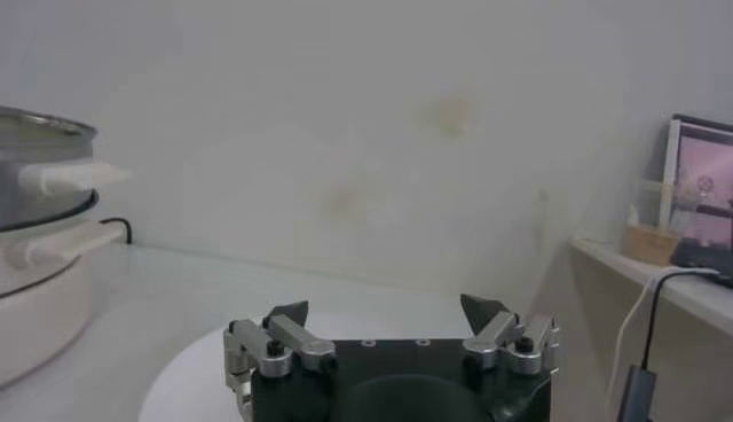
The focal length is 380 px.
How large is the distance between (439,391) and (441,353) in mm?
26

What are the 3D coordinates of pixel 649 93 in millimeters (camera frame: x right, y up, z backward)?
(491, 217, -653)

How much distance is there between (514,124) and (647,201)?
0.769 ft

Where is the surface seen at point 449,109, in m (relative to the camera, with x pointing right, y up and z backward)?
(0.137, 0.185, -0.644)

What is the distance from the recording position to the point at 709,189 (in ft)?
2.104

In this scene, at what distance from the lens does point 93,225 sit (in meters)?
0.371

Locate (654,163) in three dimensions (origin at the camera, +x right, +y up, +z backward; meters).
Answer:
(0.523, 0.100, -0.685)

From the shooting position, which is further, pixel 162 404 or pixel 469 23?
pixel 469 23

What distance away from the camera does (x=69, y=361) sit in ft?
1.231

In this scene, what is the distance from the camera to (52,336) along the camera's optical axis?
35.9cm

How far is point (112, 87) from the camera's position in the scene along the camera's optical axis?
2.052ft

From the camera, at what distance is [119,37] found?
610mm

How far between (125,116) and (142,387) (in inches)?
18.73

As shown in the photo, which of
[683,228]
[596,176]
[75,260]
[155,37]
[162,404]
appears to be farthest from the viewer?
[596,176]

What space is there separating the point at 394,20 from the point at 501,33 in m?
0.178

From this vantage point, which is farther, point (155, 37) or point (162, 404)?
point (155, 37)

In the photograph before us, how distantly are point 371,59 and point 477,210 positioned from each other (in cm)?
32.2

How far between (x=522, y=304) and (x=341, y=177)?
0.435 meters

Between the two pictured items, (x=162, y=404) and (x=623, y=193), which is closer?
(x=162, y=404)

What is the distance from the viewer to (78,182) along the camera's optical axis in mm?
307

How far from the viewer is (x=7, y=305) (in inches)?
12.27

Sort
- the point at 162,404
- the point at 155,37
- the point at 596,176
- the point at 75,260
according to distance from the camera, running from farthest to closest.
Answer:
1. the point at 596,176
2. the point at 155,37
3. the point at 75,260
4. the point at 162,404

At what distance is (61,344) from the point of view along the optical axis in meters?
0.373
